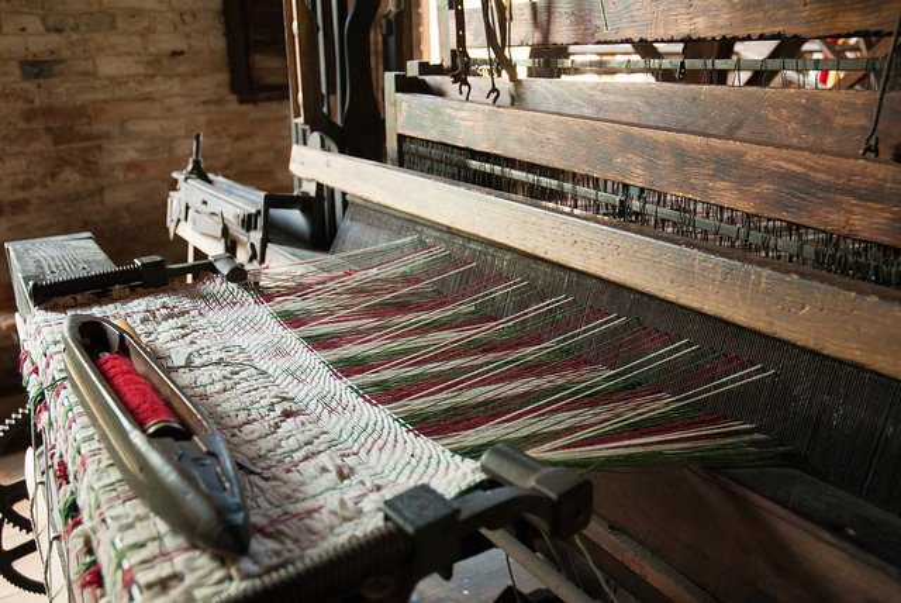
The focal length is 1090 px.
Operator: How wide must the gripper open to fit around the metal bracket at pixel (490, 509) (inches)?
Robot: 2.7
Operator: How wide must the gripper open to fit around the spool of thread at pixel (140, 398) (inches)?
Robot: 1.4
